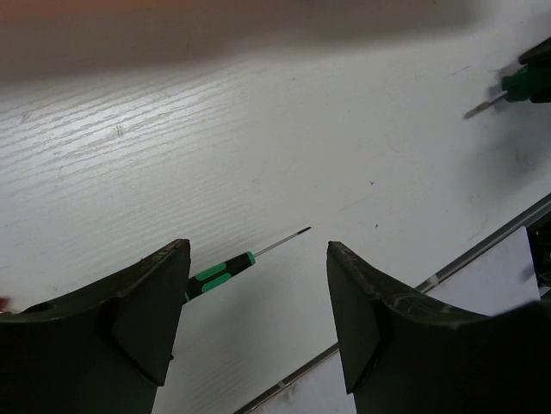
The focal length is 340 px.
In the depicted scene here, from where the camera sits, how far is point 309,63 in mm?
249

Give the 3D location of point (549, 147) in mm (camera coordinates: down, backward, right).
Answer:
(-67, -354, 298)

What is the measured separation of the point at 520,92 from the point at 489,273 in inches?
6.64

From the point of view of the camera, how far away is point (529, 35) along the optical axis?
33.8 cm

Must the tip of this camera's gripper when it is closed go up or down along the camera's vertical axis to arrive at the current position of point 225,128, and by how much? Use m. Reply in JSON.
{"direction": "up", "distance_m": 0.072}

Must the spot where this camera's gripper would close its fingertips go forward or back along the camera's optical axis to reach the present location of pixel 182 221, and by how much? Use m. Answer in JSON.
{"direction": "forward", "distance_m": 0.068}

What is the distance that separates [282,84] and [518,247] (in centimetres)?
28.7

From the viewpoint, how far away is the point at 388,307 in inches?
3.00

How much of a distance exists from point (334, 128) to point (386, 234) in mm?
97

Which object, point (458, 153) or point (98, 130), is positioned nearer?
point (98, 130)

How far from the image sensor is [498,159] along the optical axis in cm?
32.6

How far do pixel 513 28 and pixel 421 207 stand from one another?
0.690ft

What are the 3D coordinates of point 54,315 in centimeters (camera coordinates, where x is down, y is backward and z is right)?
(2.1, -6.7, -4.3)

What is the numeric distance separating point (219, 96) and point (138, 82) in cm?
5.1

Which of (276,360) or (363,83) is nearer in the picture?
(276,360)

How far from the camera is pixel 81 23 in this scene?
0.636ft

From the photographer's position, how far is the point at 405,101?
0.28 metres

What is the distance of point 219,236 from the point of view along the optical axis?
0.23 m

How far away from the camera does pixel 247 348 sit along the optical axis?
23.6 cm

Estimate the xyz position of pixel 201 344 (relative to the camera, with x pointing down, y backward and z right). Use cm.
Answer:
(8.9, -22.4, -4.5)

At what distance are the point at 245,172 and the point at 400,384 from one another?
7.14 inches

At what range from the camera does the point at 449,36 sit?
0.980 feet

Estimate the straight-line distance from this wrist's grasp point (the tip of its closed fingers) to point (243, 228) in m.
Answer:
0.08

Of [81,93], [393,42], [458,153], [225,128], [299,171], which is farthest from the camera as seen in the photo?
[458,153]

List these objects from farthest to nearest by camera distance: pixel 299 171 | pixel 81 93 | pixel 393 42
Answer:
pixel 393 42, pixel 299 171, pixel 81 93

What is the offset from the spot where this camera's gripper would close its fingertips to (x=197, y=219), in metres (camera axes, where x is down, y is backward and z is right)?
(-0.011, -0.072, -0.041)

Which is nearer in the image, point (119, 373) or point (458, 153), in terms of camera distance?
point (119, 373)
